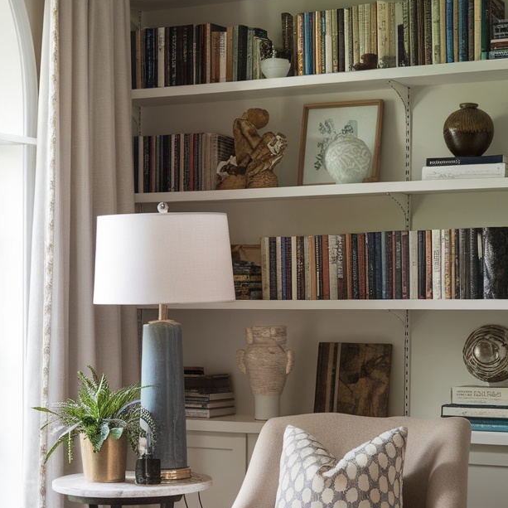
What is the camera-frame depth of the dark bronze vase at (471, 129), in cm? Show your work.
Edges: (468, 102), (468, 157)
Physical size across the view ≈ 18.0 cm
Size in the image = 157 − 102 = 55 px
Focal length ≈ 1080 px
Depth = focal length × physical size / size in the image = 1080 × 18.0 / 55 = 353.5 cm
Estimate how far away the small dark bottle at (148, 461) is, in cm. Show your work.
Edges: (147, 435), (148, 485)
Physical size across the view ≈ 15.2 cm
Size in the image = √((148 − 147)² + (485 − 435)²) = 50 px
Depth = focal length × physical size / size in the image = 1080 × 15.2 / 50 = 328.3 cm
